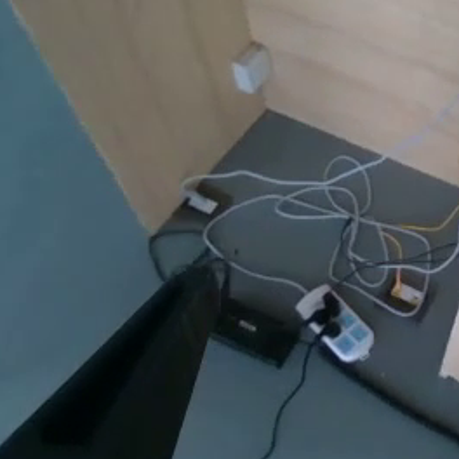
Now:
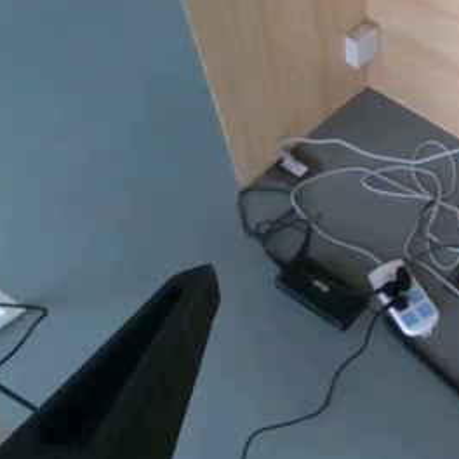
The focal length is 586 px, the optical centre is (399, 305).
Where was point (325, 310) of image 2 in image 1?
[257, 350]
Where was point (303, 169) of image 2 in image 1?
[212, 205]
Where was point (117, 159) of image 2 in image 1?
[10, 224]
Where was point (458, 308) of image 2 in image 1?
[392, 325]
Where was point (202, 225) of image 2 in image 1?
[114, 281]
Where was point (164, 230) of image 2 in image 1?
[73, 293]
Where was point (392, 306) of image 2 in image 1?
[324, 335]
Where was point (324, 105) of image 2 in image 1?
[224, 135]
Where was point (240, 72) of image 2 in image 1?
[124, 119]
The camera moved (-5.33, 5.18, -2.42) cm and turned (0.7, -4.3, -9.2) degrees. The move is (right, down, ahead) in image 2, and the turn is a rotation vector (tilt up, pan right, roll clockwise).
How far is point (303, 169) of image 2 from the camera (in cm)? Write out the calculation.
Match in image 1: (212, 205)
Lens distortion: small
Without the rotation = (212, 205) rotated by (-0.7, 4.3, 9.2) degrees = (277, 190)
Shift in x = 277 - 303 = -26 px
Pixels from centre = 277 - 399 = -122 px
Depth = (focal length × move right - pixels from centre × move ahead) / shift = (586 × (-5.33) - (-122) × (-2.42)) / (-26) = (-3123.38 - 295.24) / (-26) = -3418.62 / (-26) = 131.5 cm
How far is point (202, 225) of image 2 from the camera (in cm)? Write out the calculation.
Match in image 1: (114, 281)
Lens distortion: small
Without the rotation = (114, 281) rotated by (-0.7, 4.3, 9.2) degrees = (173, 248)
Shift in x = 173 - 202 = -29 px
Pixels from centre = 173 - 399 = -226 px
Depth = (focal length × move right - pixels from centre × move ahead) / shift = (586 × (-5.33) - (-226) × (-2.42)) / (-29) = (-3123.38 - 546.92) / (-29) = -3670.3 / (-29) = 126.6 cm
